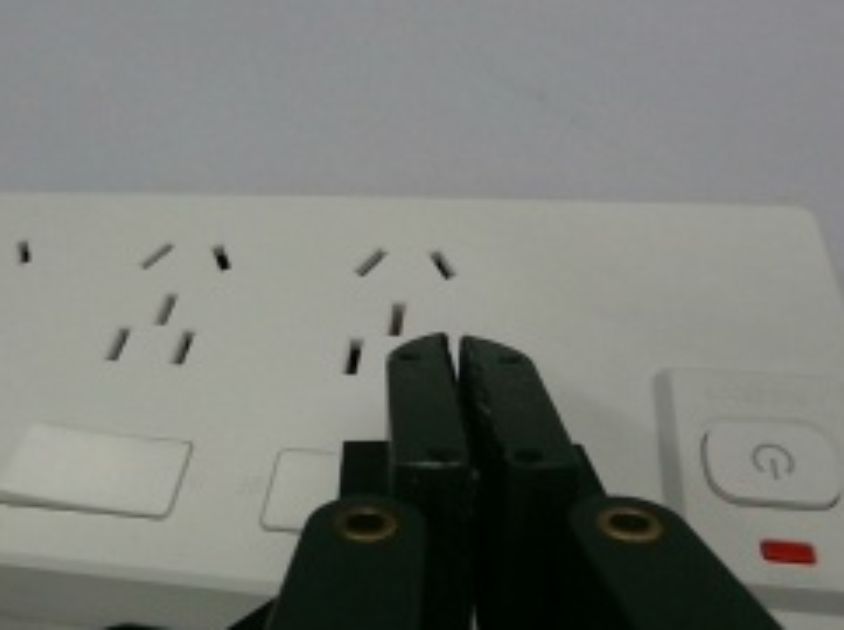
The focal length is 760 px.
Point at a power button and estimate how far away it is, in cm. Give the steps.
Location: (768, 456)
Opposite edges: (705, 459), (834, 467)
Apparent size = √((834 - 705)² + (467 - 459)²) = 129 px
Real size ≈ 1.7 cm
Distance from the camera = focal length · real size / apparent size = 760 · 1.7 / 129 = 10.0 cm
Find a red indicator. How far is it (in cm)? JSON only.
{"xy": [779, 551], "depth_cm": 9.9}
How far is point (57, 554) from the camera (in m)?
0.111
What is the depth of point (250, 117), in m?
0.223
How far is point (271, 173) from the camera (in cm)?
20.4
